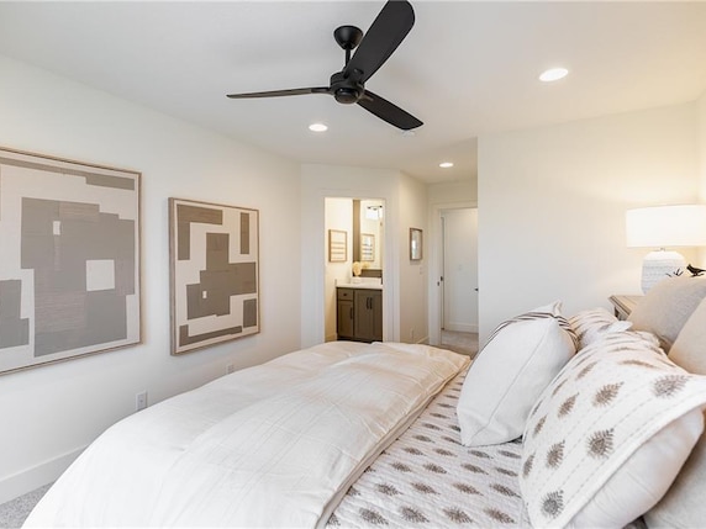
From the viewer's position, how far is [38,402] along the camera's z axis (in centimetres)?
212

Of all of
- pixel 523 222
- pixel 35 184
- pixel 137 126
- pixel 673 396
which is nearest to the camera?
pixel 673 396

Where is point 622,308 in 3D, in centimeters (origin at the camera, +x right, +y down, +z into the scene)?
(159, 26, 215)

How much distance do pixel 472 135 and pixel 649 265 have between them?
174 centimetres

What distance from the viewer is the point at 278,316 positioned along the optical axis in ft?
13.1

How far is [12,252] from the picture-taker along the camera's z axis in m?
1.97

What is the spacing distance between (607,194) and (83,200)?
3.82 meters

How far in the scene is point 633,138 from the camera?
2.85 metres

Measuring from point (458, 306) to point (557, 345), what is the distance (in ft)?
17.9

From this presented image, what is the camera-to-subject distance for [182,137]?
2.96 metres

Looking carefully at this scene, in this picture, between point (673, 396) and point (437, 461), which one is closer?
point (673, 396)

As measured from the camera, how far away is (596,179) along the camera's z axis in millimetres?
2977

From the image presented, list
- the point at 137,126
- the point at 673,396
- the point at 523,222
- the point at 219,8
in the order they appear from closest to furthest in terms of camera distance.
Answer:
1. the point at 673,396
2. the point at 219,8
3. the point at 137,126
4. the point at 523,222

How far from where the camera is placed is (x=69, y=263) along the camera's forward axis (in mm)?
2201

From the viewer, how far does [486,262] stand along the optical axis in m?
3.39

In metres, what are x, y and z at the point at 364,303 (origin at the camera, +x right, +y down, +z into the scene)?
(0.18, 0.60, 5.55)

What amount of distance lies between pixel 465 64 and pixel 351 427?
2.04 m

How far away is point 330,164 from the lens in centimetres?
439

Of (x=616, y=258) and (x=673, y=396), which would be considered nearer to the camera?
(x=673, y=396)

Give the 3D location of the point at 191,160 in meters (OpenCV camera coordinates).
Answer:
(-1.36, -0.87, 3.05)

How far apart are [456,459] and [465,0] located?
1.79 meters

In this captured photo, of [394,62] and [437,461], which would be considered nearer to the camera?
[437,461]

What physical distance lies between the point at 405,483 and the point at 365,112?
8.27ft
